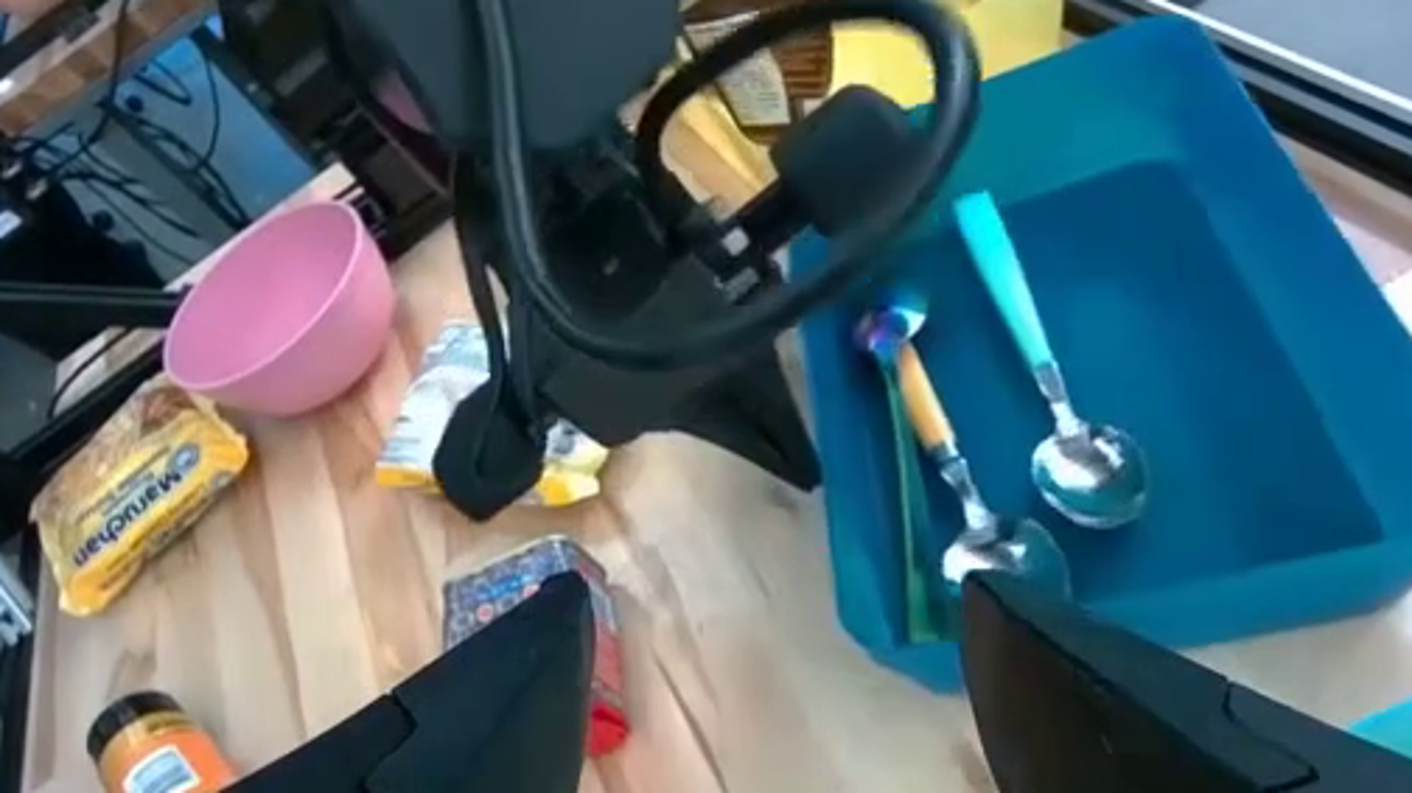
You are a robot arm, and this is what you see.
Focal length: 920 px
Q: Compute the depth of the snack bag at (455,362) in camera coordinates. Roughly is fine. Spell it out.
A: Forty-seven centimetres.
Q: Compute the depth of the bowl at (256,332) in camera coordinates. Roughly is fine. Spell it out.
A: Sixty centimetres.
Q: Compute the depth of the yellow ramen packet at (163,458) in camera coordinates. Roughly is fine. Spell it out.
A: Fifty-six centimetres.
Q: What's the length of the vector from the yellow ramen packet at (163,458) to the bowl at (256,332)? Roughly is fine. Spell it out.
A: Ten centimetres.
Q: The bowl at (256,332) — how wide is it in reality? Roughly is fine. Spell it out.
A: Thirteen centimetres.
